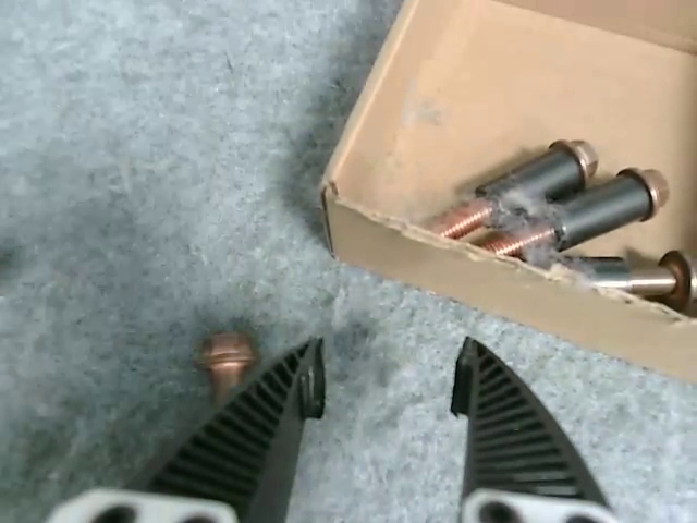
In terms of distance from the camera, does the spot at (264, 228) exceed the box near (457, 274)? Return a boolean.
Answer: true
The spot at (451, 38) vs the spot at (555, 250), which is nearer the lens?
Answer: The spot at (555, 250) is nearer.
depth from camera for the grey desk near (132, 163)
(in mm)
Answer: 193 mm.
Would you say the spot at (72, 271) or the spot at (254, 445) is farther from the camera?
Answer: The spot at (72, 271) is deeper.
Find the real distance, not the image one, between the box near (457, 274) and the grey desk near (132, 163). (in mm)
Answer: approx 134 mm
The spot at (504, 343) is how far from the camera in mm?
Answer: Roughly 169 mm from the viewpoint.
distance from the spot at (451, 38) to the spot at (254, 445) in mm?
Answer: Close to 198 mm.
